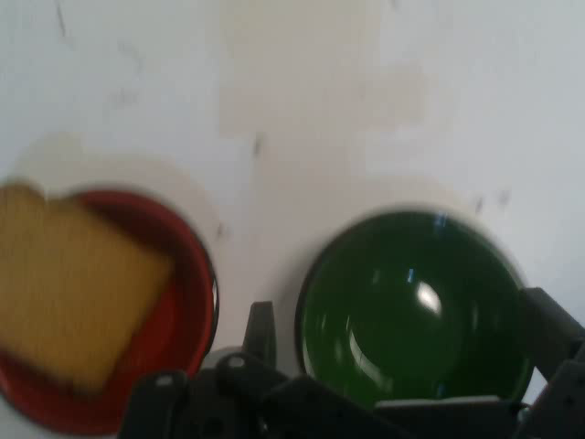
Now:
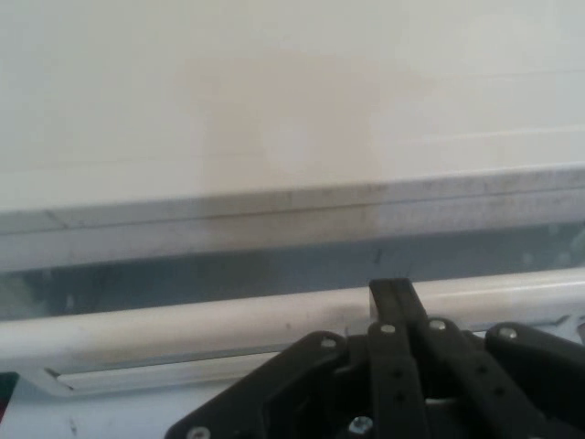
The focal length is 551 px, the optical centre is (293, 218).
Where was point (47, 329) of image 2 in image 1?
out of view
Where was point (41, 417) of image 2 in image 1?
out of view
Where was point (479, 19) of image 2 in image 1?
out of view
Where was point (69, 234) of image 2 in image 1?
out of view
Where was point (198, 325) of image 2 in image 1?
out of view
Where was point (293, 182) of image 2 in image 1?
out of view
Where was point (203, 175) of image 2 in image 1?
out of view
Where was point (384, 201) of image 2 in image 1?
out of view
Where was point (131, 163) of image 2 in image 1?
out of view
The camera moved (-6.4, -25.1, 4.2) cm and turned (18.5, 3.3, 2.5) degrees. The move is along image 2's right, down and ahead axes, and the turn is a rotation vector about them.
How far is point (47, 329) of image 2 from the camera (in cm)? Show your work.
In image 1: out of view, so can't triangulate
Depth ≈ 21.1 cm
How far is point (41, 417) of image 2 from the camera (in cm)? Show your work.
In image 1: out of view, so can't triangulate
Depth ≈ 46.8 cm
